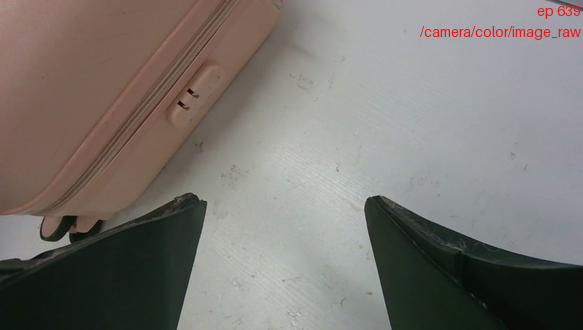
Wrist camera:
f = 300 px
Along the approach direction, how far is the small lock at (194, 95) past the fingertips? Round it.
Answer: 17 centimeters.
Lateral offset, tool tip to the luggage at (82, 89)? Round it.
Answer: 17 centimeters left.
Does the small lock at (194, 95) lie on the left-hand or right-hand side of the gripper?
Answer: Left.
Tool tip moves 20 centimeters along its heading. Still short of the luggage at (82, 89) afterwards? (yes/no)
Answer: No.
